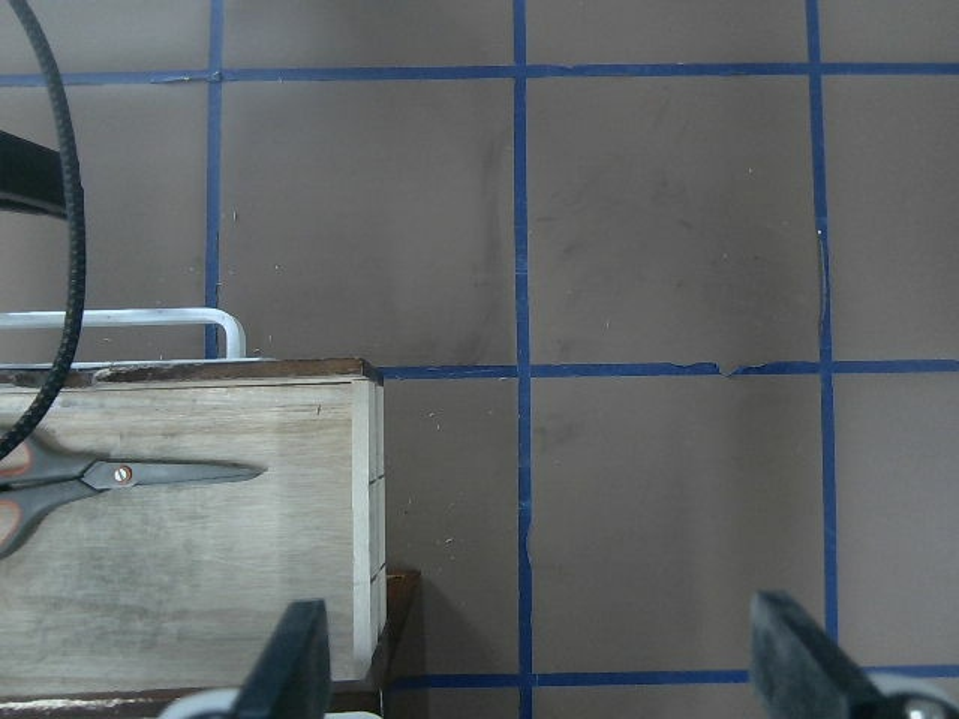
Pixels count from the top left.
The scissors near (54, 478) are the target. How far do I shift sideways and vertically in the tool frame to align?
10.6in left, then 1.5in down
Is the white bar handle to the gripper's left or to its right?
left
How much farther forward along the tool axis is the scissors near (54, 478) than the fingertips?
9.7in
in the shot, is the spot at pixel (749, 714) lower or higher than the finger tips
lower
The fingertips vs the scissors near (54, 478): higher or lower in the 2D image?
lower
